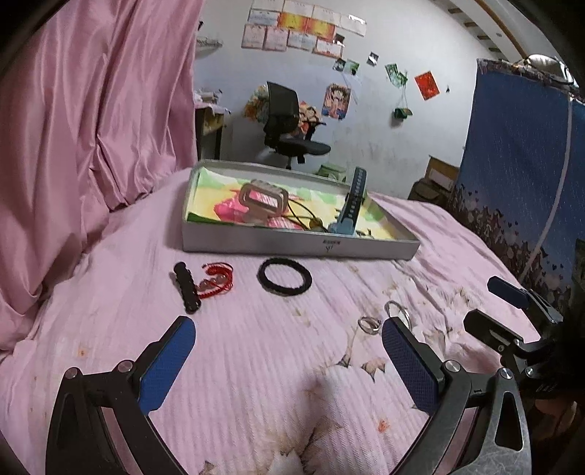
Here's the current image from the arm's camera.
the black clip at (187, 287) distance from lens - 16.3 centimeters
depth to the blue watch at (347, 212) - 27.6 centimeters
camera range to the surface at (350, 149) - 210.3 centimeters
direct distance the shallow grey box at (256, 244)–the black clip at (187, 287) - 8.9 centimeters
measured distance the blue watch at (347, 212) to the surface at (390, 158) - 245.4 centimeters
